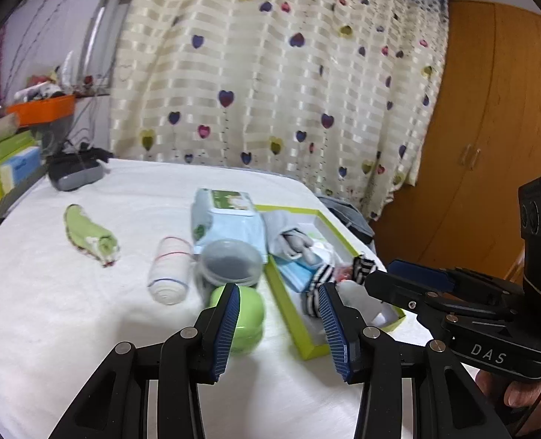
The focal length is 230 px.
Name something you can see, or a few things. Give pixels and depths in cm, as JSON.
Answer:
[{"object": "rolled green sock", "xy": [89, 235], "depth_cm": 21.7}]

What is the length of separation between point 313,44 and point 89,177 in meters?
0.795

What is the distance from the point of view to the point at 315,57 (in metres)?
0.657

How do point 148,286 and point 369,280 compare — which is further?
point 148,286

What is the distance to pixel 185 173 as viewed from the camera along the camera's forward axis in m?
0.541

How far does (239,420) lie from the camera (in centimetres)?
13.8

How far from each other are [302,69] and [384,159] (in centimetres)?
56.8

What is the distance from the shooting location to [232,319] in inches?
3.85

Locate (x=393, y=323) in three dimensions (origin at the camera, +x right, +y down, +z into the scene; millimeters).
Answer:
(154, 129, 236)

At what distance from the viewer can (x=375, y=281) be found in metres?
0.135

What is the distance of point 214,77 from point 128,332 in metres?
0.769

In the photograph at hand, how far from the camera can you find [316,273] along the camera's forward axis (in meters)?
0.282

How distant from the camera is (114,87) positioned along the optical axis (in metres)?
0.465

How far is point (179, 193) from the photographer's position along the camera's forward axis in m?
0.453

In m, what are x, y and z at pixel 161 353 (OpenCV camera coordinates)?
(-0.038, 0.045, 0.062)

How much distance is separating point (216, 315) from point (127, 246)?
271 mm

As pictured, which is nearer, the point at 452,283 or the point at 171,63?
the point at 452,283

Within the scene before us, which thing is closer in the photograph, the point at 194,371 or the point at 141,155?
the point at 194,371
